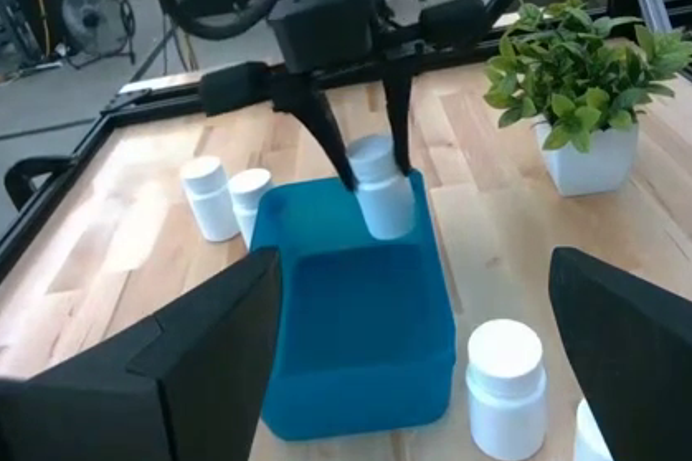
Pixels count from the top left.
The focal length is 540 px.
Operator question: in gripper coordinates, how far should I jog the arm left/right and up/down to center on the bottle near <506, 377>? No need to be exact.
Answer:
right: 0.05 meters, down: 0.11 meters
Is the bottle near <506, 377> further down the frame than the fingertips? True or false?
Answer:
true
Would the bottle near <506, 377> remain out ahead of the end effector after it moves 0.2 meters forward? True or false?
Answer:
false
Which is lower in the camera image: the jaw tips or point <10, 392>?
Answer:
point <10, 392>
